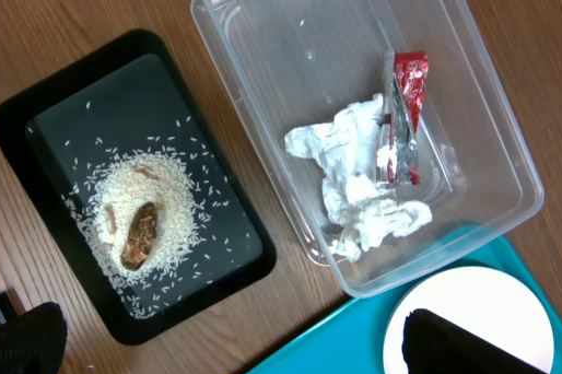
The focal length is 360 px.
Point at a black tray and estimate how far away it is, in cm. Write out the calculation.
Location: (124, 80)
Endpoints: (66, 68), (199, 310)
Apparent size = √((199 - 66)² + (310 - 68)²) = 276 px
True size ≈ 28.1 cm
Distance = focal length · true size / apparent size = 360 · 28.1 / 276 = 36.7 cm
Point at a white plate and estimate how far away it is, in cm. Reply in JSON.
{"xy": [473, 295], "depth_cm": 39.3}
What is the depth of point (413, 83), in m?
0.335
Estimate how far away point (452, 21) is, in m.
0.297
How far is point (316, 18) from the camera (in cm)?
37.3
